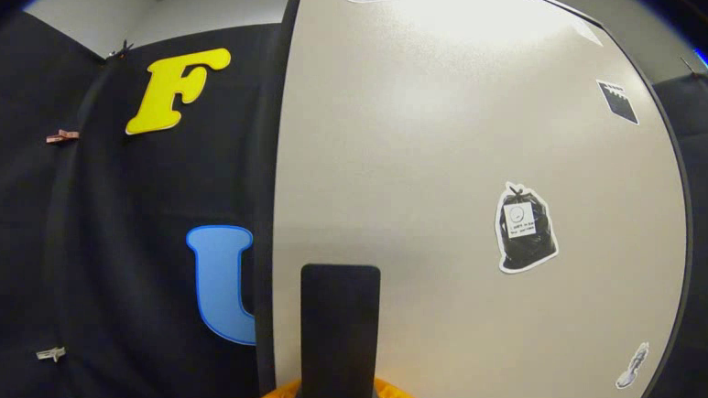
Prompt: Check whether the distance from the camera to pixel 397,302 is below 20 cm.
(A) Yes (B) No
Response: (A) Yes

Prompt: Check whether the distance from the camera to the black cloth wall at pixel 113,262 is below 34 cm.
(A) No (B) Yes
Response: (A) No

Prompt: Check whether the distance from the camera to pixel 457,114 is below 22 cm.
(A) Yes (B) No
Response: (A) Yes

